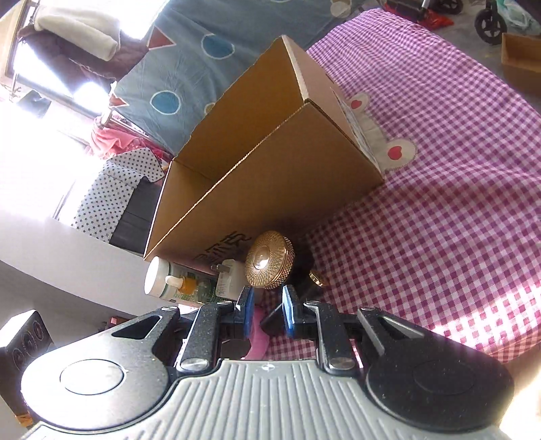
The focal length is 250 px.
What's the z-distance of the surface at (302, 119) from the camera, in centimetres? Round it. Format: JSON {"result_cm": 15}
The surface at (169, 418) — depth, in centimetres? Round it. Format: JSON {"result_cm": 4}
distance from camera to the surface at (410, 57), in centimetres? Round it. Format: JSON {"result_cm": 21}
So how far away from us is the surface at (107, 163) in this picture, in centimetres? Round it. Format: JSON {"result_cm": 111}
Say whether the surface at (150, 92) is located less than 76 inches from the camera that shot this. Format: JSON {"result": true}
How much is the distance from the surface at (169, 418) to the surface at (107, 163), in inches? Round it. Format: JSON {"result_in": 56}
